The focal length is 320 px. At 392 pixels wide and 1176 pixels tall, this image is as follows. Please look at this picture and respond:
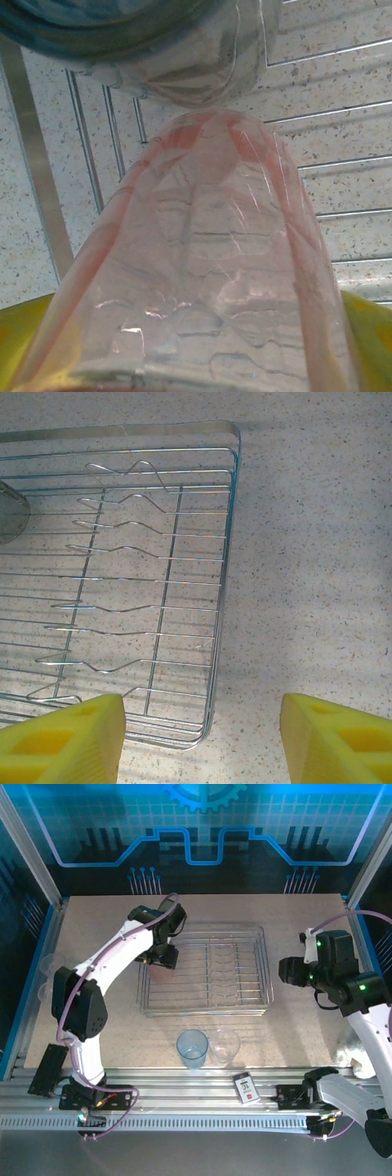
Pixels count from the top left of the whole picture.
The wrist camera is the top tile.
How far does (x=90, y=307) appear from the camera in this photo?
0.223ft

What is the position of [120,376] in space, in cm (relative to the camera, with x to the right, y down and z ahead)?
(-1.5, 3.5, 6.1)

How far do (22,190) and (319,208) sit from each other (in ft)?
0.73

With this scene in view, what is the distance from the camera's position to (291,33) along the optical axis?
19.3 centimetres

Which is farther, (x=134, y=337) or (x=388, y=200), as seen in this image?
(x=388, y=200)

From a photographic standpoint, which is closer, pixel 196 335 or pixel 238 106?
pixel 196 335

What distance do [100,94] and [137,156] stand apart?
49 millimetres

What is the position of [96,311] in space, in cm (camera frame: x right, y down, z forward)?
(-2.1, 2.5, 6.7)

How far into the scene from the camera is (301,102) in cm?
20.2

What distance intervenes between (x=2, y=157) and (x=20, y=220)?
0.05 metres

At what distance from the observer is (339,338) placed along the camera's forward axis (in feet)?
0.22

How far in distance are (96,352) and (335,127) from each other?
0.19 meters

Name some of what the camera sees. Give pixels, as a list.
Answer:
- grey cup (194, 56)
- pink cup (203, 245)

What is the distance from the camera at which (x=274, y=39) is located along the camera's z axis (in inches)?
7.57

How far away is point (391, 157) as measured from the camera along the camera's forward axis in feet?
0.66

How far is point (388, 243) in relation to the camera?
214mm

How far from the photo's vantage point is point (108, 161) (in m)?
0.23

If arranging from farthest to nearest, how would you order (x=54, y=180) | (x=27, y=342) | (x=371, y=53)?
(x=54, y=180), (x=371, y=53), (x=27, y=342)
